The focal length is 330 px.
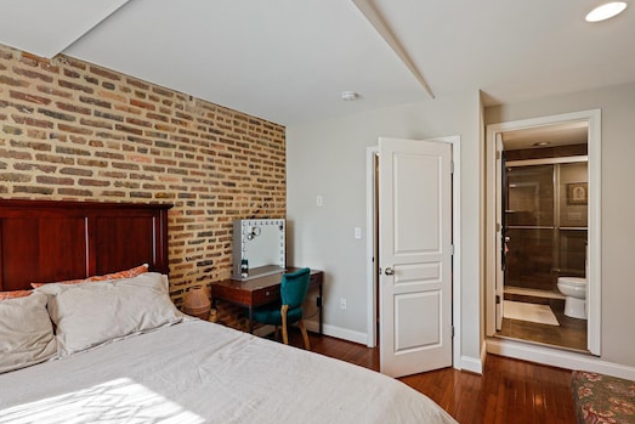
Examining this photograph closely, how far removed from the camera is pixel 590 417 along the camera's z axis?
5.82 feet

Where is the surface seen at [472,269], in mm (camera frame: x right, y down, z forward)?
(1363, 505, 3047)

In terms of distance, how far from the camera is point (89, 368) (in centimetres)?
145

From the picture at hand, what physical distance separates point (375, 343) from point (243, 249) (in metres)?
1.73

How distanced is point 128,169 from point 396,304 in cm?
246

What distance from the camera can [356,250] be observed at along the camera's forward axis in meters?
3.66

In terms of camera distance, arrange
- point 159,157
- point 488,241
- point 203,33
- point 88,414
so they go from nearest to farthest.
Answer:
point 88,414
point 203,33
point 159,157
point 488,241

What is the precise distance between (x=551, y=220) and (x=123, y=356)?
6325 millimetres

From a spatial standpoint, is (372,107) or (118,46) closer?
(118,46)

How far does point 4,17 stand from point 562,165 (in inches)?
264

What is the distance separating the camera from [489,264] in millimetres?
3424

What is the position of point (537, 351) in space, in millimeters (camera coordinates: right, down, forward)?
(2036, 1302, 3243)

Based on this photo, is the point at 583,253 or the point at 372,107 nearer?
the point at 372,107

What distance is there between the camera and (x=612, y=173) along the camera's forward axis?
2.95 meters

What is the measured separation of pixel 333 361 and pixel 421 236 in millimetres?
1737

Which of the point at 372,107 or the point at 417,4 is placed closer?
the point at 417,4

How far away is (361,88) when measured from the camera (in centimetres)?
286

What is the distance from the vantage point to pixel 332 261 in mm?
3802

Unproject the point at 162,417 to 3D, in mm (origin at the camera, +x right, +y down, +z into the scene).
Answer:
(-540, 710, 1121)

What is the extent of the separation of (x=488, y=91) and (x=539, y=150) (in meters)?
3.22

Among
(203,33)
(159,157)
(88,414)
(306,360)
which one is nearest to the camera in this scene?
(88,414)

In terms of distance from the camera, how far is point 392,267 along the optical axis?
9.64 feet

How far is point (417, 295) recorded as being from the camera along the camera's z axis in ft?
9.94
